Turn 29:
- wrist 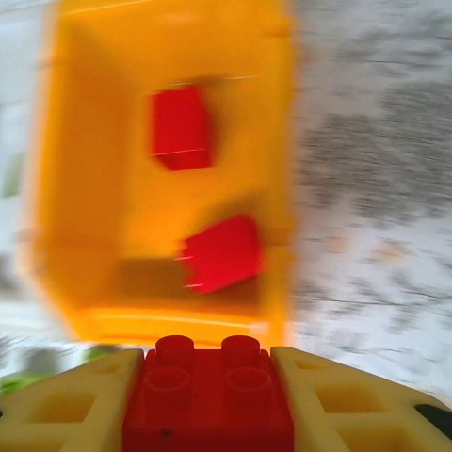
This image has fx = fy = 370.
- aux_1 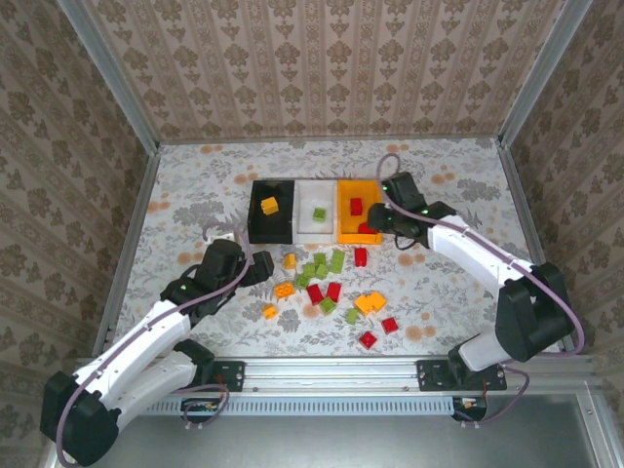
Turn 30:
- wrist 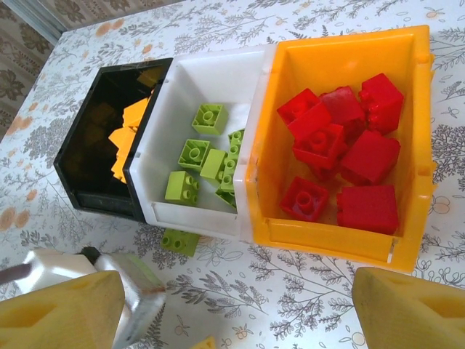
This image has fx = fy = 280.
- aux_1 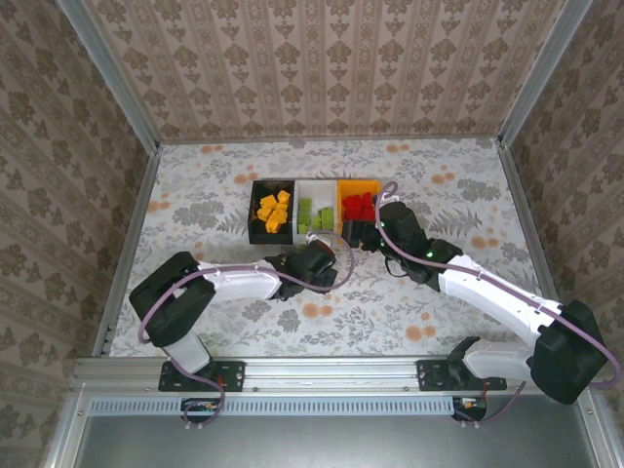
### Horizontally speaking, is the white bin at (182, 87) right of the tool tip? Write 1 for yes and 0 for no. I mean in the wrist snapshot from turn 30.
0

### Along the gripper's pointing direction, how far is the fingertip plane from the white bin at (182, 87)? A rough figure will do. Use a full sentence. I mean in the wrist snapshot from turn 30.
The fingertips would draw level with the white bin at (182, 87) after a forward move of 26 cm.

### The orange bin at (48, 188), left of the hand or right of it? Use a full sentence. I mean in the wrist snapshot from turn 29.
To line up with the orange bin at (48, 188), the gripper must shift left.

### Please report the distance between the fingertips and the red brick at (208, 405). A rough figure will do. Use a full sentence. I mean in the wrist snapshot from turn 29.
The red brick at (208, 405) lies roughly 2 cm from the fingertips.

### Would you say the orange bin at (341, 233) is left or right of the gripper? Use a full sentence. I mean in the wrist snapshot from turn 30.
For alignment with the orange bin at (341, 233), the direction of travel is right.

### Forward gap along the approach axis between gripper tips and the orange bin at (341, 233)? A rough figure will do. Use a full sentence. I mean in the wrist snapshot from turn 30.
The along-axis distance from the fingertips to the orange bin at (341, 233) works out to 10 cm.

